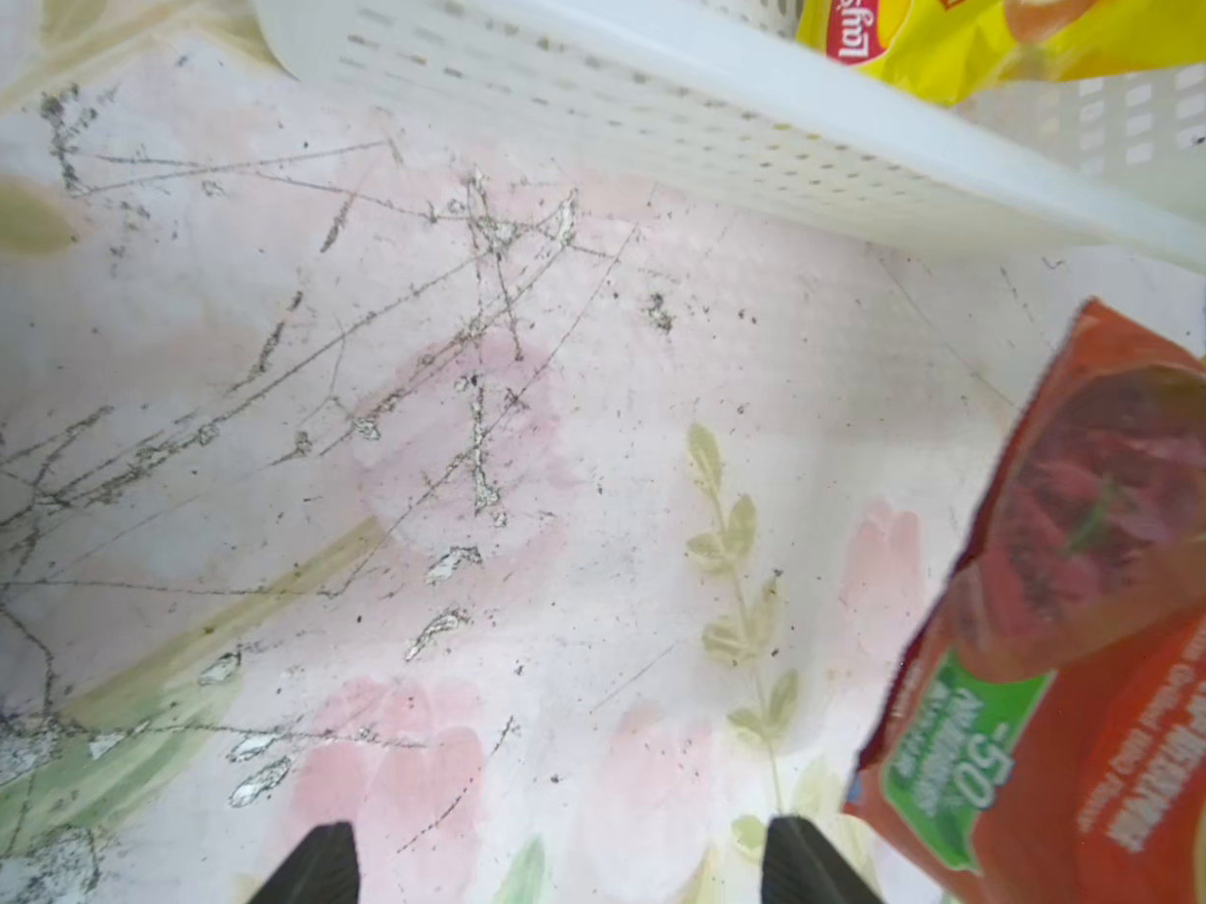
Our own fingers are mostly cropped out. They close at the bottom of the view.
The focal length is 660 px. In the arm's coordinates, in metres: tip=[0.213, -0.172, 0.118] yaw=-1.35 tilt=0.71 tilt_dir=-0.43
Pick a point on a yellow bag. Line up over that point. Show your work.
Yellow bag: pixel (953, 6)
Where the gripper would land: (395, 708)
Offset right in the image ≈ 0.161 m
Offset up in the image ≈ 0.206 m
Image right, in the arm's axes = (cos(yaw), sin(yaw)) = (cos(-1.35), sin(-1.35)) = (0.219, -0.976)
Image up, in the arm's axes = (-sin(yaw), cos(yaw)) = (0.976, 0.219)
Move = offset right × image right + offset up × image up = 0.161 × (0.219, -0.976) + 0.206 × (0.976, 0.219) = (0.236, -0.112) m
Goal = tip + move = (0.213, -0.172) + (0.236, -0.112) = (0.449, -0.284) m
Distance to move = √(0.236² + (-0.112)²) = 0.261 m
Lined up already (within 0.02 m)? 0.261 ≥ 0.02, so no
